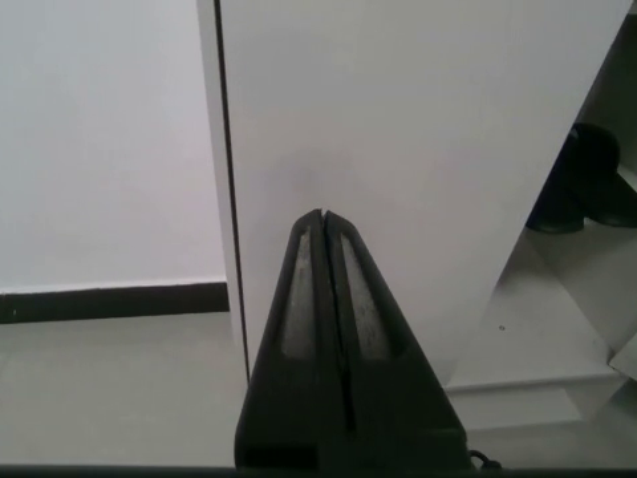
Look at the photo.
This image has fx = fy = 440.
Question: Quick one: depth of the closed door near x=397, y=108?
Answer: 29.2 cm

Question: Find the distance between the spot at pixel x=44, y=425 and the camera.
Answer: 66.0 cm

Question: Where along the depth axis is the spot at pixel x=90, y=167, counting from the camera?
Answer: 62.2 cm

